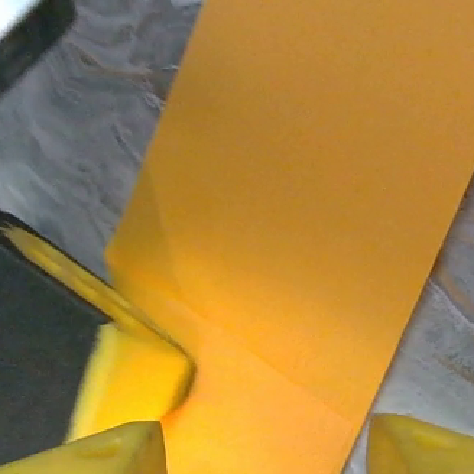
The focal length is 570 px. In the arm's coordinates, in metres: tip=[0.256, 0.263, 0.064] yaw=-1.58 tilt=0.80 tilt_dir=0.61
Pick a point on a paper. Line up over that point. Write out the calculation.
Paper: at (334, 104)
Spot straight below the gripper: (371, 410)
Error right in the picture: about -0.005 m
Error up in the picture: about 0.078 m
Picture right, in the arm's axes = (cos(yaw), sin(yaw)) = (cos(-1.58), sin(-1.58)) = (-0.009, -1.000)
Picture up, in the arm's axes = (-sin(yaw), cos(yaw)) = (1.000, -0.009)
Move = error right * picture right + error up * picture up = -0.005 * (-0.009, -1.000) + 0.078 * (1.000, -0.009) = (0.078, 0.004) m
New position = tip + move = (0.256, 0.263) + (0.078, 0.004) = (0.334, 0.267) m
Length of the move = sqrt(0.078^2 + 0.004^2) = 0.078 m
Already lined up (within 0.02 m)? 0.078 >= 0.02, so no
